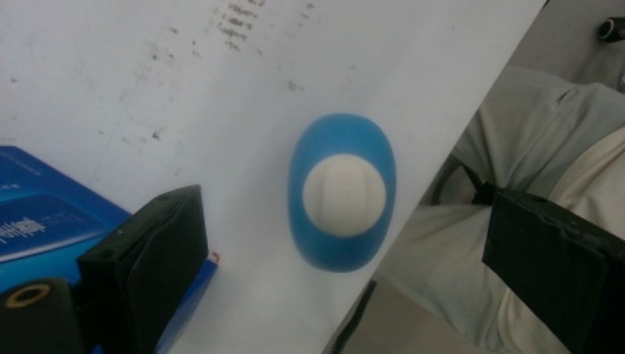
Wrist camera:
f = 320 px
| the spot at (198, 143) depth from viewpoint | 32 cm. |
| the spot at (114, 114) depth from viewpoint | 32 cm. |
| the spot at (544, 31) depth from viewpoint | 91 cm. |
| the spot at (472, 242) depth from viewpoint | 44 cm. |
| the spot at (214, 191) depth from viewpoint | 32 cm. |
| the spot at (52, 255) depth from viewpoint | 22 cm. |
